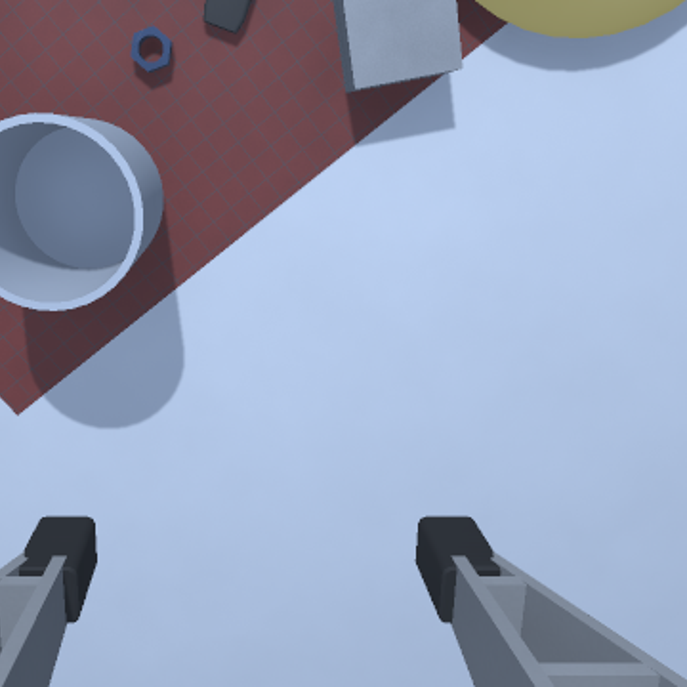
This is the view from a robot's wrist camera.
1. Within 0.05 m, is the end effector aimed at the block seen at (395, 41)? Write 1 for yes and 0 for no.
0
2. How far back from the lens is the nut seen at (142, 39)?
0.317 m
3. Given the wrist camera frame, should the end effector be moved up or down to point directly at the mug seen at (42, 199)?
up
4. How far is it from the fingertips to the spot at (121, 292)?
0.225 m
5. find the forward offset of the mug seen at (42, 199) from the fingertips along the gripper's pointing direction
0.213 m
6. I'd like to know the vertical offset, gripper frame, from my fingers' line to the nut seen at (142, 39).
up 0.115 m
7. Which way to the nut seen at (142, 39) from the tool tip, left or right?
left
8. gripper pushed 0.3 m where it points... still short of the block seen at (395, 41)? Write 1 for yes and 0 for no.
0
